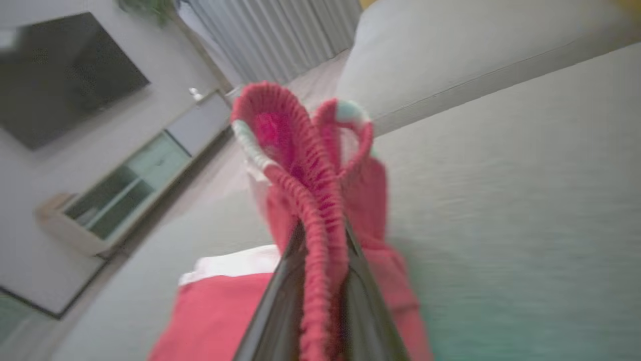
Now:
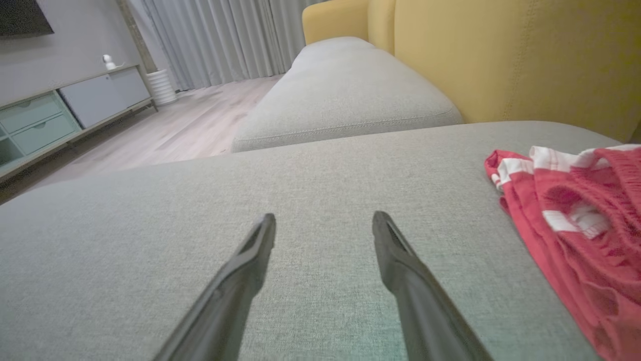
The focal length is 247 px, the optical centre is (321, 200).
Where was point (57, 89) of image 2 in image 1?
[165, 129]
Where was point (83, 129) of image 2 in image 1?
[192, 157]
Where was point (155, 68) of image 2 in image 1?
[231, 87]
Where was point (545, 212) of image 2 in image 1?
out of view
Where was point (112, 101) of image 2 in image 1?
[206, 127]
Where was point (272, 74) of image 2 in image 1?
[334, 55]
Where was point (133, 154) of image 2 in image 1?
[233, 169]
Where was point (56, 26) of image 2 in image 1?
[150, 77]
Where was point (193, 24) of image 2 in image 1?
[252, 33]
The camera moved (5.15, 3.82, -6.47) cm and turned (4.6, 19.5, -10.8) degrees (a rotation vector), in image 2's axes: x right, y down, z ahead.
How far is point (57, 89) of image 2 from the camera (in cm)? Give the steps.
Same point in image 1: (165, 129)
Lens distortion: too large to triangulate
Depth by eye ≈ 167.8 cm
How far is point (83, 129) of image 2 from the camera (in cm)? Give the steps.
Same point in image 1: (192, 157)
Lens distortion: too large to triangulate
Depth by eye ≈ 185.7 cm
